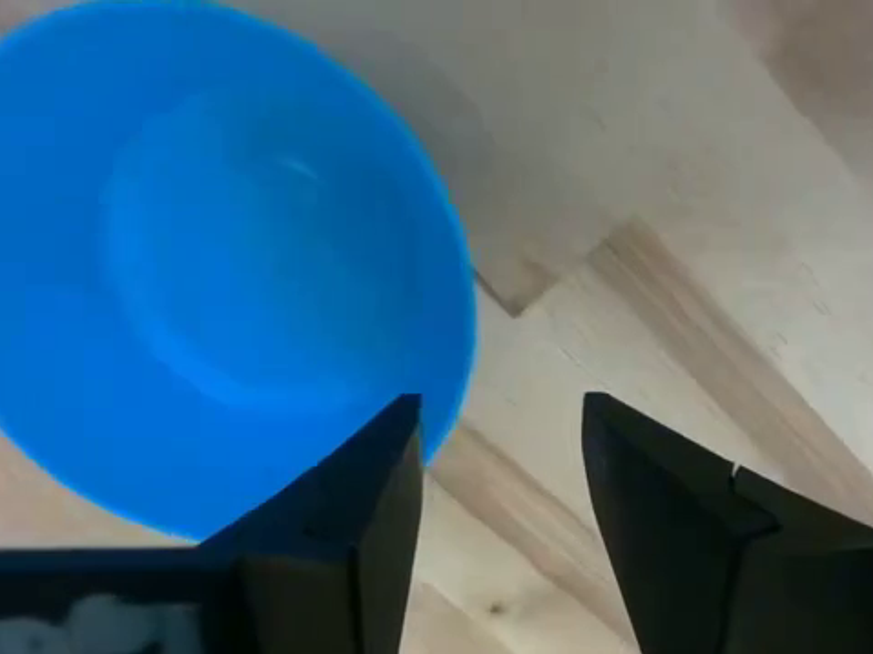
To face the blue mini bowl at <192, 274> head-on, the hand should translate 3.5 inches to the left and 0.4 inches up.
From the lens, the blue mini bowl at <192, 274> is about 6.7 inches away.
